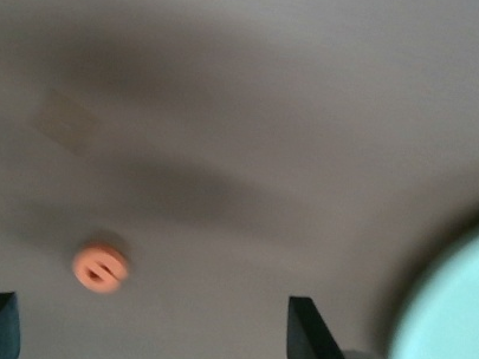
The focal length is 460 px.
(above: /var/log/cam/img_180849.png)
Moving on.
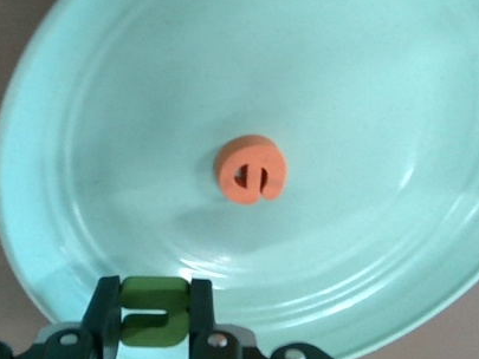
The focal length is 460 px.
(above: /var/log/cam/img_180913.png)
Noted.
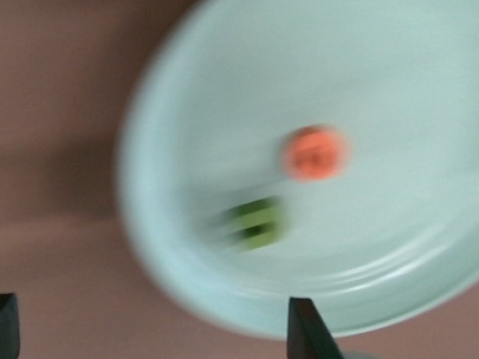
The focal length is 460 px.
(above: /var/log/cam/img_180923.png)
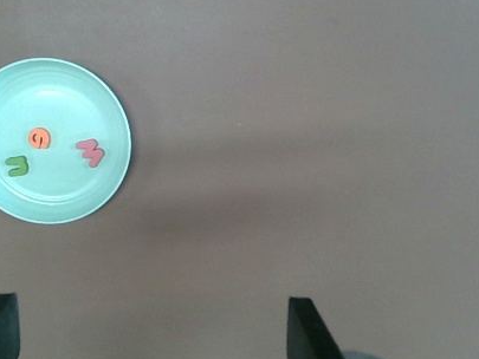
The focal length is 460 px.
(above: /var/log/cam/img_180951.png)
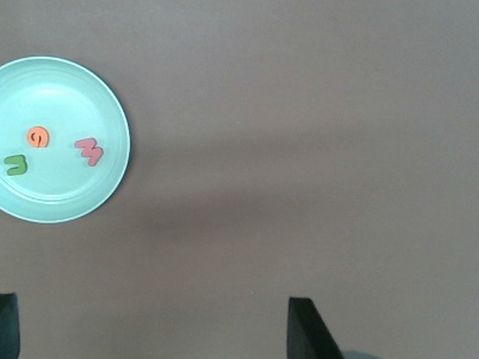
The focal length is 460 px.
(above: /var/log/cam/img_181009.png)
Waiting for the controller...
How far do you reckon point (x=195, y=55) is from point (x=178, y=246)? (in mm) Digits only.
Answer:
242
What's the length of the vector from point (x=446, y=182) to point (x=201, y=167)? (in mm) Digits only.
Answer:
313
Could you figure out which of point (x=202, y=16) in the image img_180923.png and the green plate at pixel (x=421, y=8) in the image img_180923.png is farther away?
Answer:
green plate at pixel (x=421, y=8) in the image img_180923.png
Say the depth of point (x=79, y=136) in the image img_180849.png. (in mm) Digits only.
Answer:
224
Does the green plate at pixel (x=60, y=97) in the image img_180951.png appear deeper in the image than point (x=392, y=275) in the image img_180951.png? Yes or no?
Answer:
no
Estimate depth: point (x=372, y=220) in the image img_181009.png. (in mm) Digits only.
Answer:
616
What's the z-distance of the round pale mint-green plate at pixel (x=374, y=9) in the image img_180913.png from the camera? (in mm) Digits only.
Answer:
151
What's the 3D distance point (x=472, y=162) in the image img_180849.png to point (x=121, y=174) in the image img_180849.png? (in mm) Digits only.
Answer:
181
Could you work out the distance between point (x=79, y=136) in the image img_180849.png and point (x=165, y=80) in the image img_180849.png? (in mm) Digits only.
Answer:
52
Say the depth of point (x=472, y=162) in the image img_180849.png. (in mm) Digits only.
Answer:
249
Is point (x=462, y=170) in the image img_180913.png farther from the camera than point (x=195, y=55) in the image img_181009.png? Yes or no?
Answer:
no
